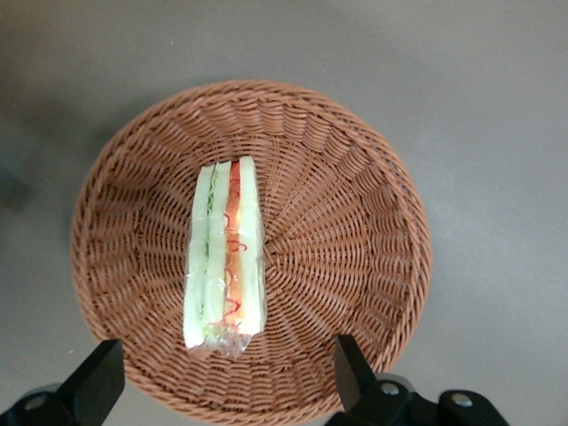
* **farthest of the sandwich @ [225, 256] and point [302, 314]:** point [302, 314]
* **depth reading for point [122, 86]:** 32.4 cm
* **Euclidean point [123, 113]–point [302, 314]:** 24.7 cm
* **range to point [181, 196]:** 32.3 cm
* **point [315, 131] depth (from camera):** 29.1 cm
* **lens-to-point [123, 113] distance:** 32.7 cm
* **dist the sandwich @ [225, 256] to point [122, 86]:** 19.3 cm
